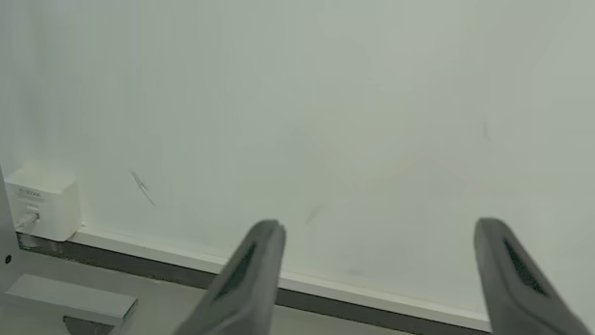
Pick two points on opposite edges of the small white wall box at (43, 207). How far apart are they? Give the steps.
True span ≈ 10.8 cm
Edge pixels: (43, 168), (43, 237)
Span in pixels = 237 - 168 = 69 px
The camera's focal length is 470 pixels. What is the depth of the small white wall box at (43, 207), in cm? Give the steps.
Distance from the camera = focal length × true span / span in pixels = 470 × 10.8 / 69 = 73.6 cm
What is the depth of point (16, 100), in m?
0.67
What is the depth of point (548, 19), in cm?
54.9
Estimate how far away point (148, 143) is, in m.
0.68
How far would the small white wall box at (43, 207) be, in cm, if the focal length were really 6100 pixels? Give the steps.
Distance from the camera = focal length × true span / span in pixels = 6100 × 10.8 / 69 = 954.8 cm
